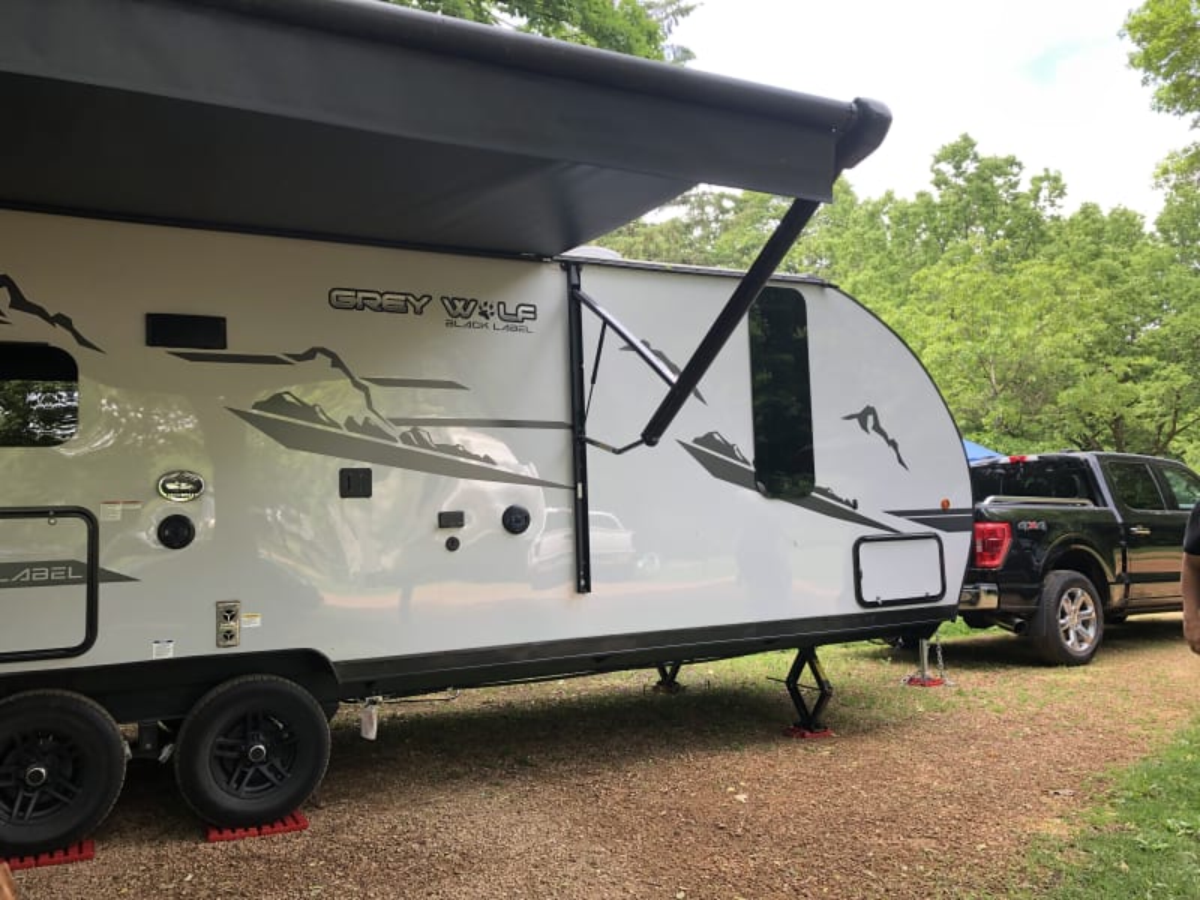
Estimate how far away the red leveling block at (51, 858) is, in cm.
413.7
